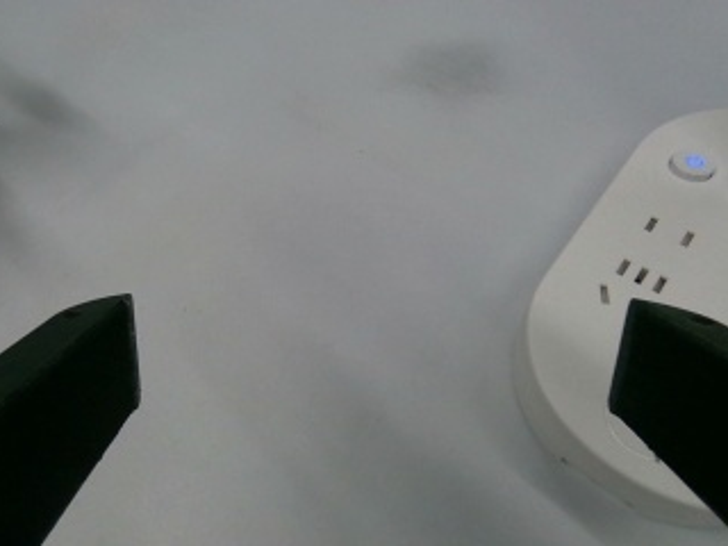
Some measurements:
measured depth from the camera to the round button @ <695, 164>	8.2 in
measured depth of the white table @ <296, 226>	9.8 in
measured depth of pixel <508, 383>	7.8 in
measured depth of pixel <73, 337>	2.8 in
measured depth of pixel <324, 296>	8.9 in
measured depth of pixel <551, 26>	12.5 in
